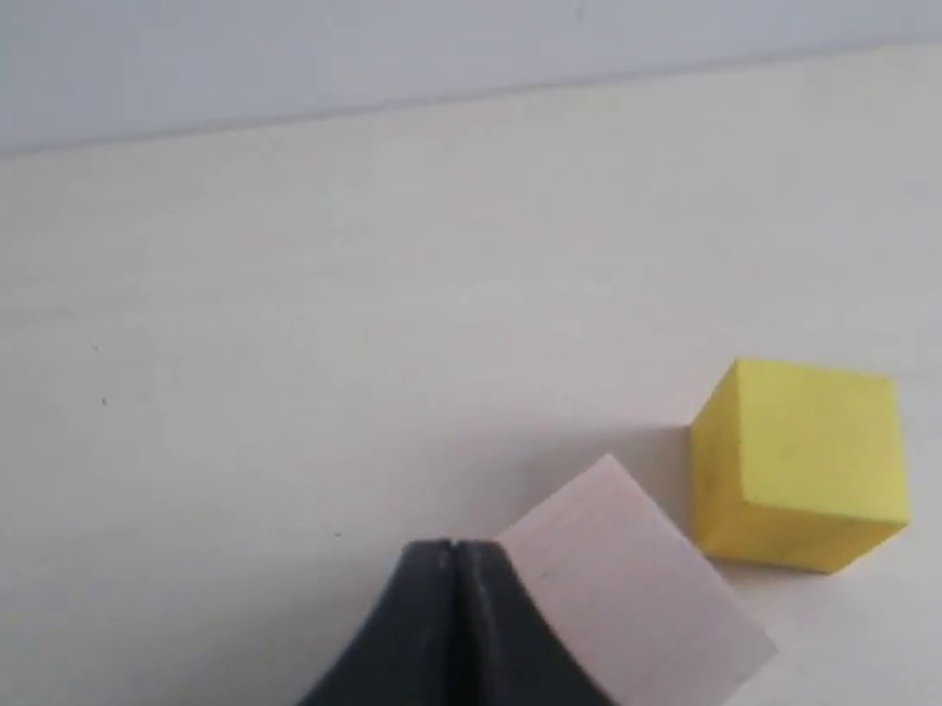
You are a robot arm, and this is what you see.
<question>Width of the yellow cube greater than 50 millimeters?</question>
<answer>yep</answer>
